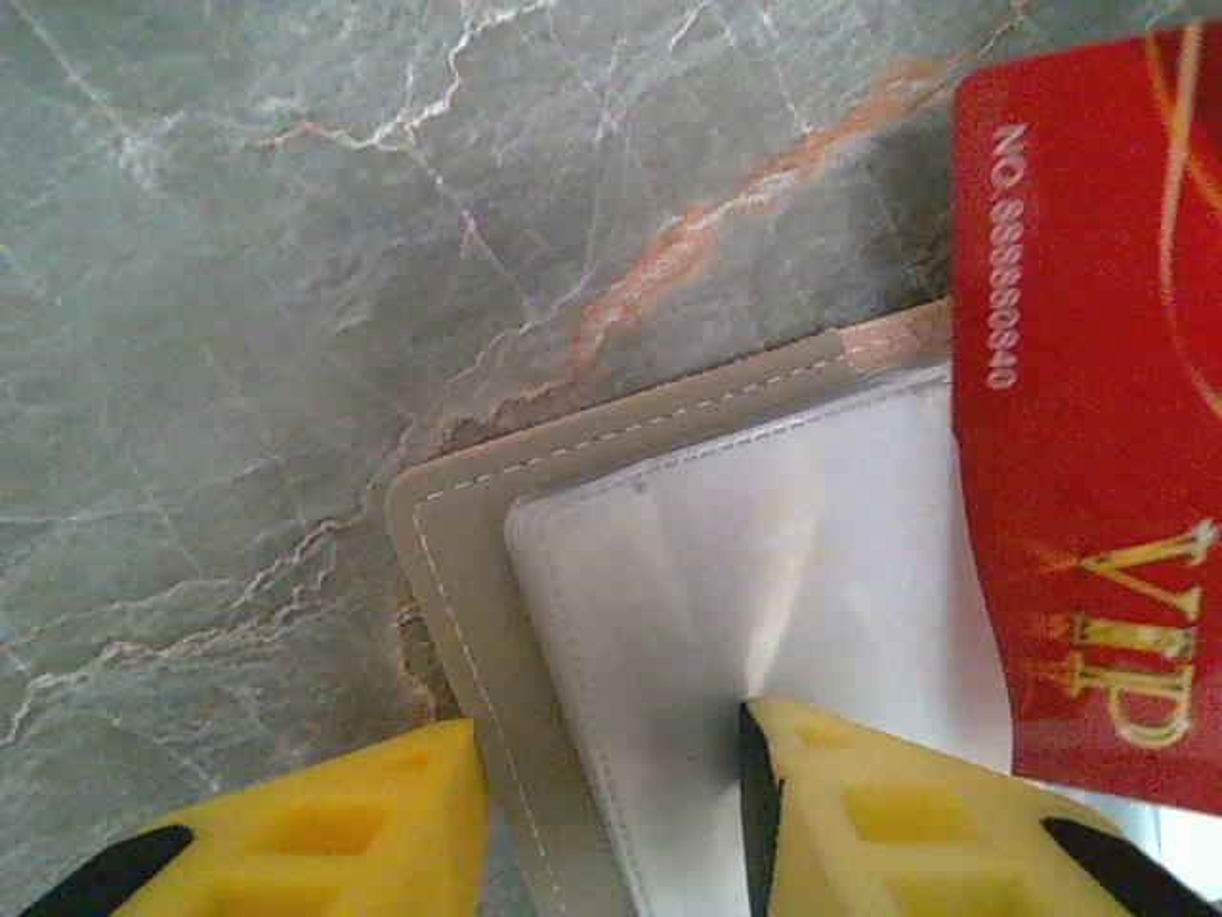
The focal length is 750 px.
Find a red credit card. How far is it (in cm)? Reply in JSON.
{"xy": [1089, 148], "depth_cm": 7.3}
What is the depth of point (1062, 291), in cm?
7.8
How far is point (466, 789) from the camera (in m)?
0.083
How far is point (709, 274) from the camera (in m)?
0.089
